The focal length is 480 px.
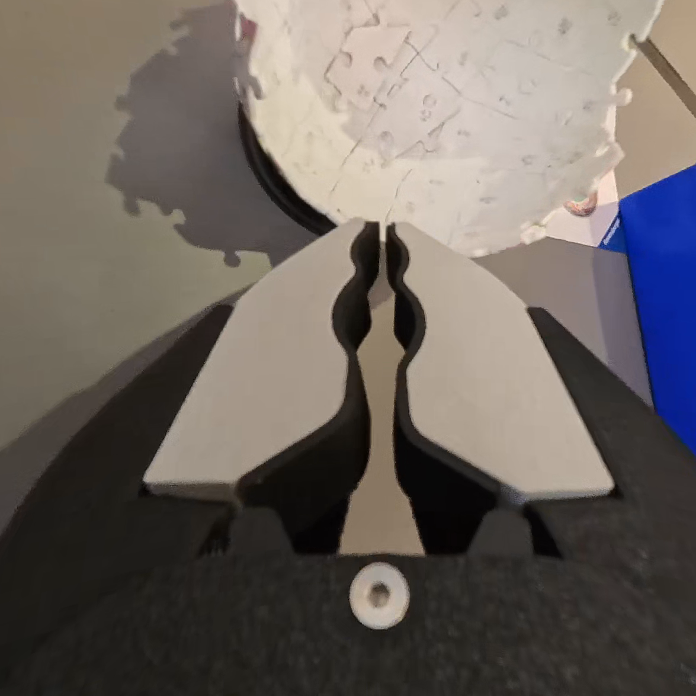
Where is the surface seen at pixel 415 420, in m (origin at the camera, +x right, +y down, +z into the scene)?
(0.011, 0.010, 0.074)

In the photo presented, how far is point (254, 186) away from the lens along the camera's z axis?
0.562 ft

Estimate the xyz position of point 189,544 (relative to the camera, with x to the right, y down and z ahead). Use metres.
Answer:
(-0.018, 0.022, 0.064)

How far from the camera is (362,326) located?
0.342 ft

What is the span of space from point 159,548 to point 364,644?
2.7 centimetres

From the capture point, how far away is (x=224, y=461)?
2.80 inches

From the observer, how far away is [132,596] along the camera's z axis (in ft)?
0.183

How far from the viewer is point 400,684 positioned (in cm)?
4.9

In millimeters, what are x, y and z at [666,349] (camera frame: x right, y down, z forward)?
(183, -2, 263)

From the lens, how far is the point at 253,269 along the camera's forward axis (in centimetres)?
17.0

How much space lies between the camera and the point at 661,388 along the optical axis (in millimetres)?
269

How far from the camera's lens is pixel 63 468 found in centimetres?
7.2

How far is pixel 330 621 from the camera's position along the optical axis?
5.3cm
